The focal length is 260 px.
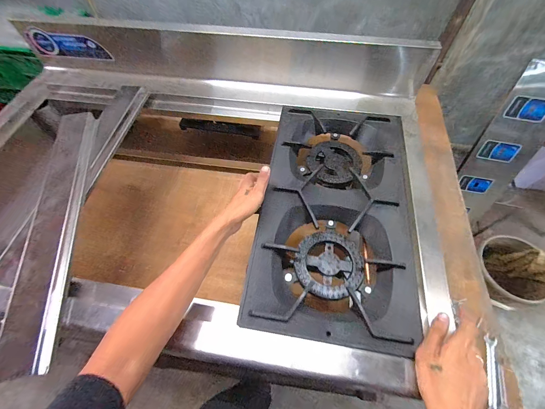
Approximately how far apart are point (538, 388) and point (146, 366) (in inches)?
66.21

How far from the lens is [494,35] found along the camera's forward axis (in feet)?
2.90

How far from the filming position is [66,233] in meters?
0.47

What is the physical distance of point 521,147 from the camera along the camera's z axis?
910mm

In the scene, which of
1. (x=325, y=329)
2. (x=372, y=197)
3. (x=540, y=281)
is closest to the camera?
(x=325, y=329)

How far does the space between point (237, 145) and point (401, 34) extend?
79.7 centimetres

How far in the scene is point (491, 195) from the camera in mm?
1039

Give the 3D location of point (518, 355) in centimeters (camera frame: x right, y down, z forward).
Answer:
(116.6, 71.5, 122.4)

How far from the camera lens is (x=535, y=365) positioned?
46.12 inches

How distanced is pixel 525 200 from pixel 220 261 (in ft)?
6.00

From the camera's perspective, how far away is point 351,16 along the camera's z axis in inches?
40.89

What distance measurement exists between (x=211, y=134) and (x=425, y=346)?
0.92 meters

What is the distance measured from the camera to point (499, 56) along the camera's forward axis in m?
0.94

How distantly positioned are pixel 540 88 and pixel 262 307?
105.2 centimetres

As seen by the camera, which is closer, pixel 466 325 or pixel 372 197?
pixel 466 325

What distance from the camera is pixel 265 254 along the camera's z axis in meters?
0.47

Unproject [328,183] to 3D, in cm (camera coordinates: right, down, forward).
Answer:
(12.7, -4.7, 58.6)

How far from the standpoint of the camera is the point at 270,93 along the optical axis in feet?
3.38

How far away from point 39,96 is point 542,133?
155.0 cm

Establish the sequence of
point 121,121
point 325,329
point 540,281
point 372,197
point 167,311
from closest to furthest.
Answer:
1. point 167,311
2. point 325,329
3. point 372,197
4. point 121,121
5. point 540,281

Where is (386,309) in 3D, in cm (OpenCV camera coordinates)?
(18.7, 17.2, 42.5)

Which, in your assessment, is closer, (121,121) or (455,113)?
(121,121)
